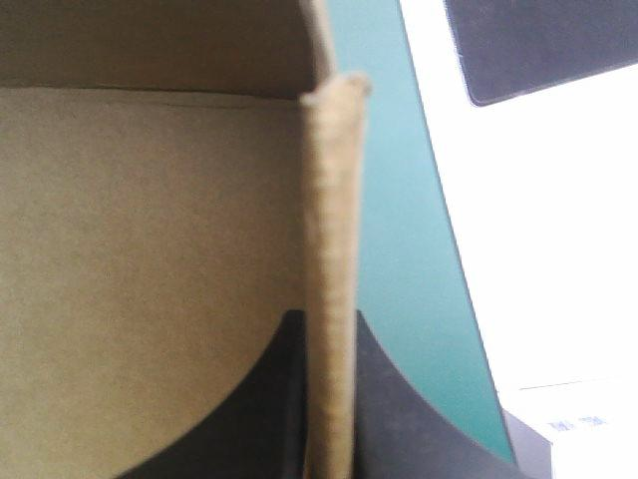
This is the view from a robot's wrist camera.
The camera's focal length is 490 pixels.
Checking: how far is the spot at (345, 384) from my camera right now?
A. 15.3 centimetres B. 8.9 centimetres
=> B.
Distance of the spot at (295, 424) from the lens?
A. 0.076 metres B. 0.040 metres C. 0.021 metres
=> A.
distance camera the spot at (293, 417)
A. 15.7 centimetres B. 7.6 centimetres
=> B.
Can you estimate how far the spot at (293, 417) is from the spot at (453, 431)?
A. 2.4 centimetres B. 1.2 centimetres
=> A.
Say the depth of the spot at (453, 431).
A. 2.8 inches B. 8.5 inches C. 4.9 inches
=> A.
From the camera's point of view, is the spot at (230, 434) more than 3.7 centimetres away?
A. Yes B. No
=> A.
